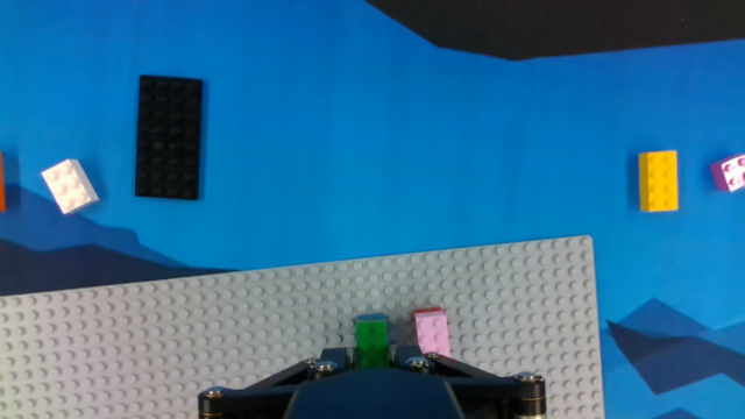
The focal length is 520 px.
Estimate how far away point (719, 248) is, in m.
0.302
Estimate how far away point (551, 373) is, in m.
0.298
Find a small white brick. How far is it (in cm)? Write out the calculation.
Position in the image: (70, 185)
Opposite edges: (58, 163), (80, 207)
Size in pixels = sqrt((80 - 58)^2 + (207 - 163)^2) = 49 px
Actual size ≈ 2.5 cm
Depth = focal length * actual size / size in pixels = 520 * 2.5 / 49 = 26.5 cm
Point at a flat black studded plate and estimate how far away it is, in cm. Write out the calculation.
Position in the image: (171, 137)
Opposite edges: (166, 197), (171, 76)
Size in pixels = sqrt((171 - 166)^2 + (197 - 76)^2) = 121 px
Actual size ≈ 6.4 cm
Depth = focal length * actual size / size in pixels = 520 * 6.4 / 121 = 27.5 cm
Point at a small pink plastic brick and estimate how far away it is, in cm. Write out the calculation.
Position in the image: (431, 333)
Opposite edges: (415, 335), (448, 331)
Size in pixels = sqrt((448 - 415)^2 + (335 - 331)^2) = 33 px
Actual size ≈ 1.7 cm
Depth = focal length * actual size / size in pixels = 520 * 1.7 / 33 = 26.8 cm
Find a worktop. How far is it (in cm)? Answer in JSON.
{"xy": [406, 139], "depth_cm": 29.0}
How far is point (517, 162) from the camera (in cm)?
29.4
